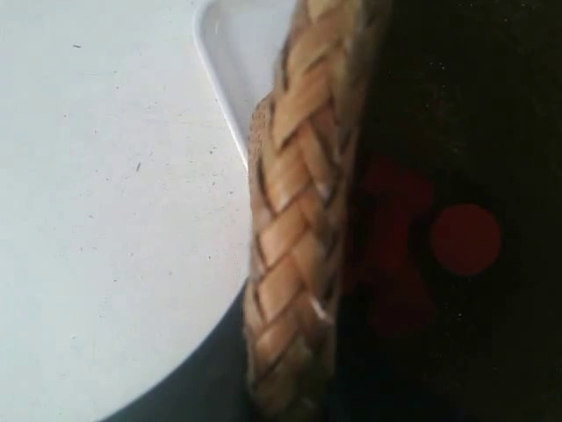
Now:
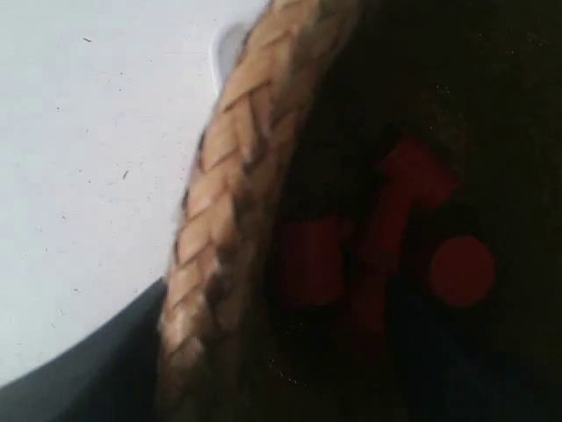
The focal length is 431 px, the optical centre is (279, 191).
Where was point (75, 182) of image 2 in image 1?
[94, 182]
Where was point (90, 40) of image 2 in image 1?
[79, 46]
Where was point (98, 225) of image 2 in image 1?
[123, 218]
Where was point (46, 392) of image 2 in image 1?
on the gripper
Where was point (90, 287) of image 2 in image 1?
[128, 276]
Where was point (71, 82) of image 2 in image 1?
[70, 89]
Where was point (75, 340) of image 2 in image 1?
[125, 327]
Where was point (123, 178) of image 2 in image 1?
[137, 171]
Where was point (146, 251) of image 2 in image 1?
[172, 235]
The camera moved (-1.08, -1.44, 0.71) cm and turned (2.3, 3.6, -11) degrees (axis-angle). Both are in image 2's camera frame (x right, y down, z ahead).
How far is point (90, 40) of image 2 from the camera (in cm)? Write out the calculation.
Match in image 1: (79, 46)
Lens distortion: small
Corrected for the turn = (79, 46) rotated by (-2.3, -3.6, 11) degrees = (79, 23)
Disparity in y = 23 - 40 = -17 px
Pixels from centre = 23 - 191 = -168 px
Depth = (focal length · move down - pixels from centre · move ahead) / disparity = (431 · (-1.44) - (-168) · 0.71) / (-17) = (-620.64 - (-119.28)) / (-17) = -501.36 / (-17) = 29.5 cm
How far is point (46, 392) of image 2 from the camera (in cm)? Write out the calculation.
Match in image 1: it moves with the camera, so can't triangulate
Estimated depth ≈ 6.6 cm
